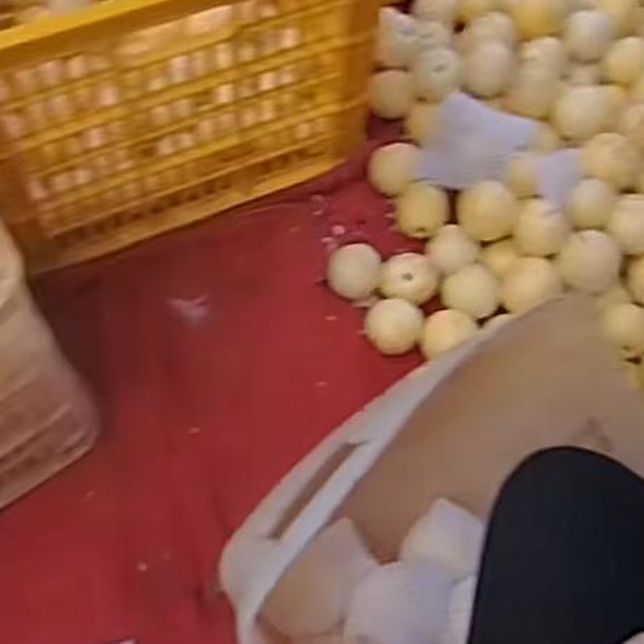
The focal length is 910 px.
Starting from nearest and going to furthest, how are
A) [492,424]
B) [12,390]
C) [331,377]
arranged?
[12,390] < [492,424] < [331,377]

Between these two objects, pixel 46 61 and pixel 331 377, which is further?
pixel 331 377

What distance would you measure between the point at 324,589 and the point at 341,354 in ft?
0.868

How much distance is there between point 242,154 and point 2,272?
39.1 cm

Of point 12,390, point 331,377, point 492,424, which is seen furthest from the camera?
point 331,377

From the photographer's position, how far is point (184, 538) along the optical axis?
842mm

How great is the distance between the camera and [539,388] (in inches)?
32.54

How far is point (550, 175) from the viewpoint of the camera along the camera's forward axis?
957mm

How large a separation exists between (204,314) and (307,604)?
1.075ft

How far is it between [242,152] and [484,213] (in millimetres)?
259

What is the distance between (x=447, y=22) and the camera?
3.537ft

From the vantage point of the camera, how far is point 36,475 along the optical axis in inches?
34.07

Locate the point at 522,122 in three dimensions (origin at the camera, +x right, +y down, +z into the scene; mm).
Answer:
(218, -216, 1005)

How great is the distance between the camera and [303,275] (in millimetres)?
968

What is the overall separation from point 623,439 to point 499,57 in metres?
0.454

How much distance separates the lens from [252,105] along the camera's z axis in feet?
2.917

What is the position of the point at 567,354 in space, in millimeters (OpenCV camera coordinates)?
(222, 30, 823)

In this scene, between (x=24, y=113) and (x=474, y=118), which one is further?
(x=474, y=118)

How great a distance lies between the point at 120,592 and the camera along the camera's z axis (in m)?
0.831

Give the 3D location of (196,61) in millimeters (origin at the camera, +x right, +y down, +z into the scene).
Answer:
(-108, -223, 797)

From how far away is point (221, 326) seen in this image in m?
0.929

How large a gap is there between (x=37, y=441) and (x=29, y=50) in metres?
0.325

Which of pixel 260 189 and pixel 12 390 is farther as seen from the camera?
pixel 260 189
